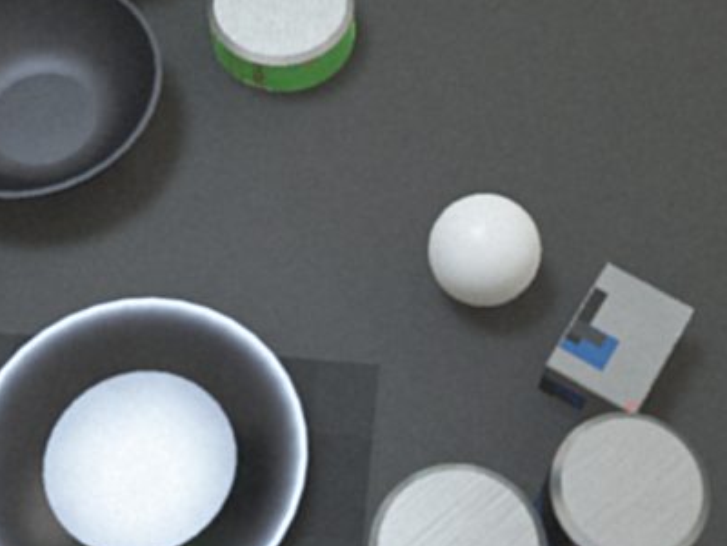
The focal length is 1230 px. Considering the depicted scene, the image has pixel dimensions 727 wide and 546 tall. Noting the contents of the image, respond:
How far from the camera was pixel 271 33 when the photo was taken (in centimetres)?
70.8

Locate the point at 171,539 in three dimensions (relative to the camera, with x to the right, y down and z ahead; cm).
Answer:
(-9.5, 13.2, 61.2)

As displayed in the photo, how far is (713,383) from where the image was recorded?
0.65 meters

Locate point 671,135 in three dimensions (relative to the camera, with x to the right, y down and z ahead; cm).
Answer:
(18.1, -8.1, 71.8)

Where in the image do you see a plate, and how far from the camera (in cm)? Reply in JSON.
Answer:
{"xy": [135, 463], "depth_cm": 62.9}

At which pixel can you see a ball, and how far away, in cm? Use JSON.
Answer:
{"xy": [484, 250], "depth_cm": 62.3}

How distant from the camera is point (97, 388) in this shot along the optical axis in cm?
64.6

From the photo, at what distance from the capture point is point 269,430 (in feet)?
2.06

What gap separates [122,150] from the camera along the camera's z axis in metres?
0.66

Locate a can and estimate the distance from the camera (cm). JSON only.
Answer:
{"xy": [282, 19], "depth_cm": 71.2}

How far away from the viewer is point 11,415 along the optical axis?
24.86 inches

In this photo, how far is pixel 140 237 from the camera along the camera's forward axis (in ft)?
2.27

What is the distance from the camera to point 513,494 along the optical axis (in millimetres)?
513
